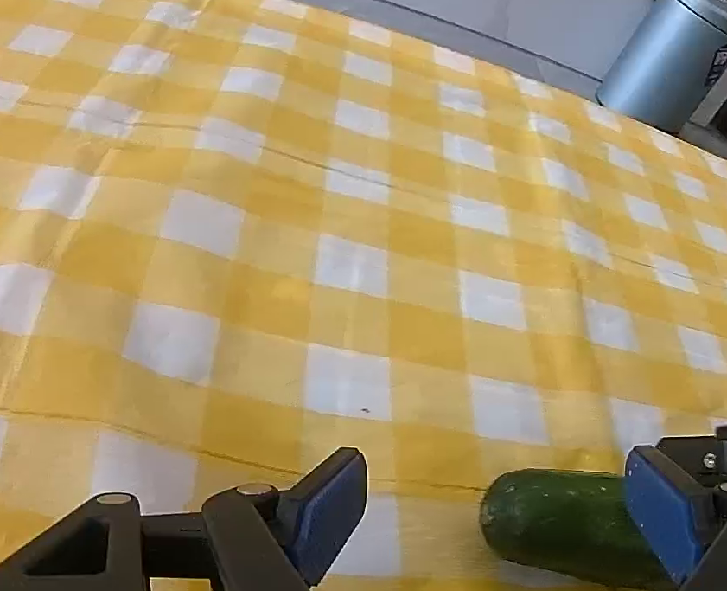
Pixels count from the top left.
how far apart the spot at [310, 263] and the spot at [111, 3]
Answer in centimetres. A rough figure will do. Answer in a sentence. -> Measured in 3D, the distance from the spot at [310, 263] to the spot at [111, 3] is 25 cm.
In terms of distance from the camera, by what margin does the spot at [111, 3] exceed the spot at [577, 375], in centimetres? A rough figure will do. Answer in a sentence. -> Depth-wise, the spot at [111, 3] exceeds the spot at [577, 375] by 9 cm.
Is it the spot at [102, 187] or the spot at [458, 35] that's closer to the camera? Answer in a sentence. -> When the spot at [102, 187] and the spot at [458, 35] are compared by distance to the camera, the closer is the spot at [102, 187].
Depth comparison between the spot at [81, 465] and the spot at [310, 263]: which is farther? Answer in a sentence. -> Ranking the spot at [81, 465] and the spot at [310, 263] by depth, the farther comes out as the spot at [310, 263].
